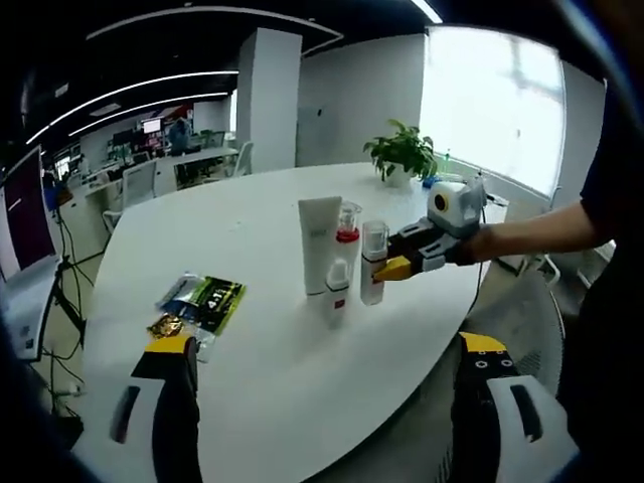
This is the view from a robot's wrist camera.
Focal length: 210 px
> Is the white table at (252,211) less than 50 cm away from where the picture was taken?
no
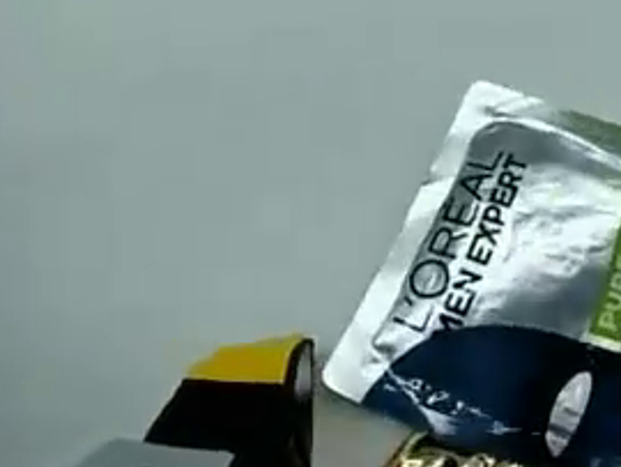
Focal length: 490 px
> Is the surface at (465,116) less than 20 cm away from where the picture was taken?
yes
